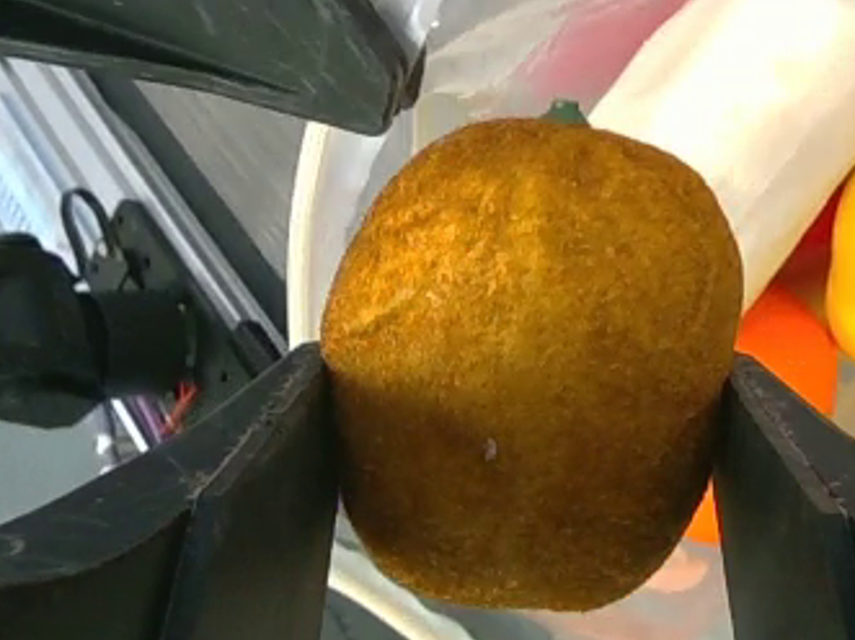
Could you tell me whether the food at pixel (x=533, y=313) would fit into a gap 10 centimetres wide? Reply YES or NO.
YES
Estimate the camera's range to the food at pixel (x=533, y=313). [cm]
About 11.7 centimetres from the camera.
